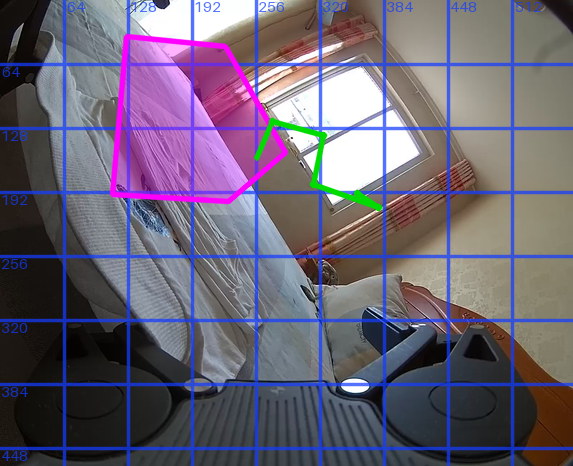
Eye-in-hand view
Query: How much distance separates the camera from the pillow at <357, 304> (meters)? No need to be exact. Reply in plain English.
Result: Its depth is about 1.0 m.
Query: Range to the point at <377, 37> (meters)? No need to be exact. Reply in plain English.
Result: That's 2.3 m.
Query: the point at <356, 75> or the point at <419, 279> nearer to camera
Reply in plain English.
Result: The point at <419, 279> is closer.
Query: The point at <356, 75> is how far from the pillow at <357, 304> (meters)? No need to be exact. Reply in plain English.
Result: 2.7 m
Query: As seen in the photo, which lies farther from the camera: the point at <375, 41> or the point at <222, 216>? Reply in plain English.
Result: My answer is the point at <375, 41>.
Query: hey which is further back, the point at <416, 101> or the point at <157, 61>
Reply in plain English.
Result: Looks like the point at <416, 101>.
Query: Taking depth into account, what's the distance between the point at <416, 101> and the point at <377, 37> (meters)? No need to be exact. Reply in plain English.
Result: My estimate is 0.9 m.
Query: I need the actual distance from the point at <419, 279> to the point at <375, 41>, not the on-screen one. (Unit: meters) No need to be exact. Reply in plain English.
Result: 2.7 m or so.
